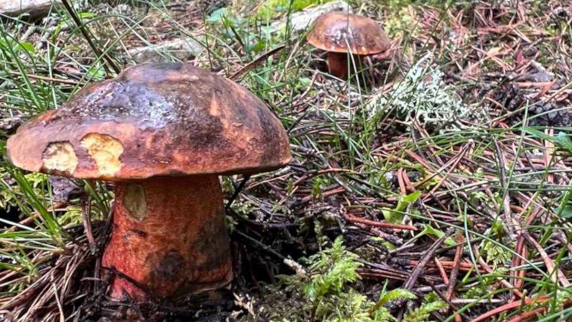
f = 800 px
Work out whether the small background mushroom at (346,39) or the mushroom at (158,168) is the more distant one.
a. the mushroom
b. the small background mushroom
b
What's the spatial distance between the small background mushroom at (346,39) and the surface at (188,225)?
a. 414 millimeters
b. 202 millimeters
c. 98 millimeters
a
Find the depth of the dry stick at (505,197).
a. 1564 millimeters
b. 861 millimeters
c. 2842 millimeters
d. 474 millimeters
d
Find the distance between the mushroom at (158,168) and the dry stick at (505,197).
a. 225 millimeters
b. 1304 millimeters
c. 404 millimeters
d. 725 millimeters
a
Please tell me the depth of the white weathered log at (166,50) as seen from the camera.
a. 736 millimeters
b. 402 millimeters
a
Quick one: depth of the surface at (255,152)?
a. 370 millimeters
b. 202 millimeters
a
Estimate how far from the lens the surface at (186,146) is.
a. 353 millimeters
b. 170 millimeters
c. 733 millimeters
a
Give me the range from the camera to the surface at (188,225).
a. 744 millimeters
b. 1378 millimeters
c. 402 millimeters
c
